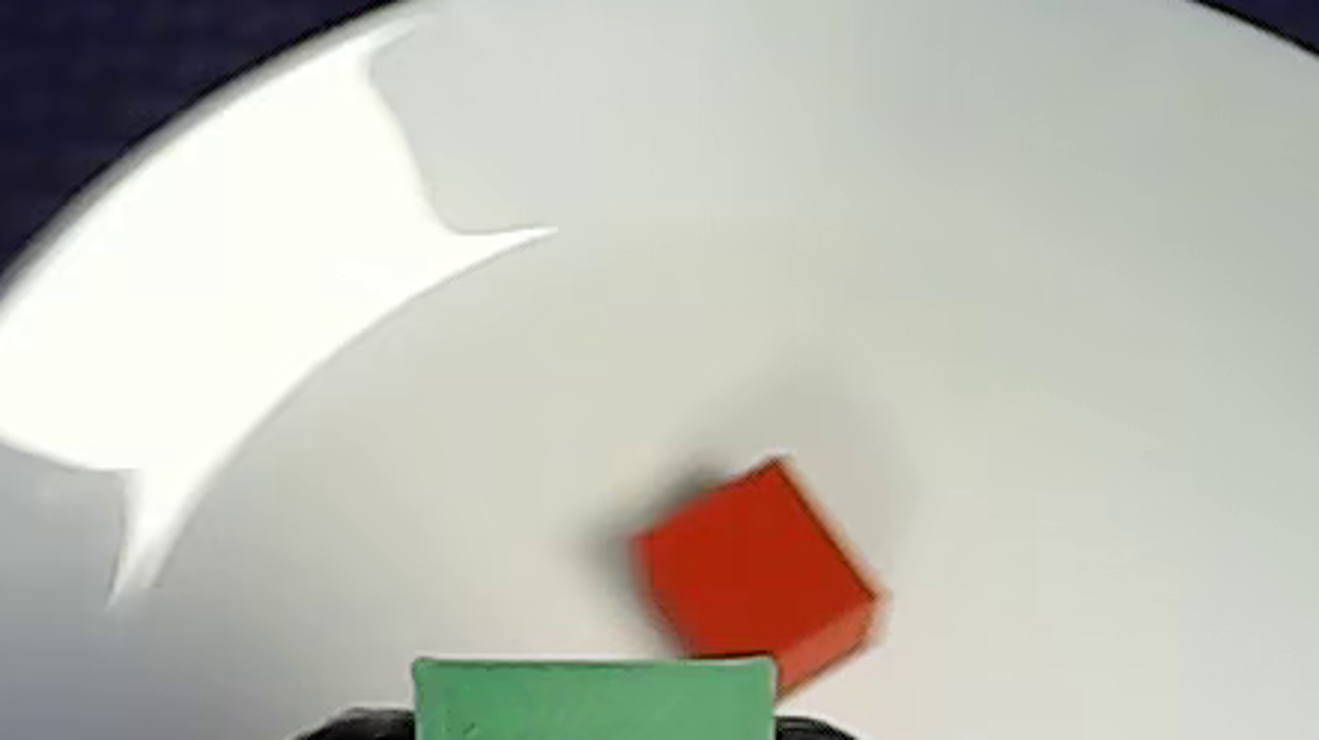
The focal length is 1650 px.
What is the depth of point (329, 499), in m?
0.225
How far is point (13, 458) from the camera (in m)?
0.196
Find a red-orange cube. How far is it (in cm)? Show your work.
Pixel: (750, 577)
Edge pixels: (699, 499), (815, 673)
Size in pixels = √((815 − 699)² + (673 − 499)²) = 209 px
Real size ≈ 2.7 cm
Distance = focal length × real size / size in pixels = 1650 × 2.7 / 209 = 21.3 cm
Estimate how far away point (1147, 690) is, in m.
0.213
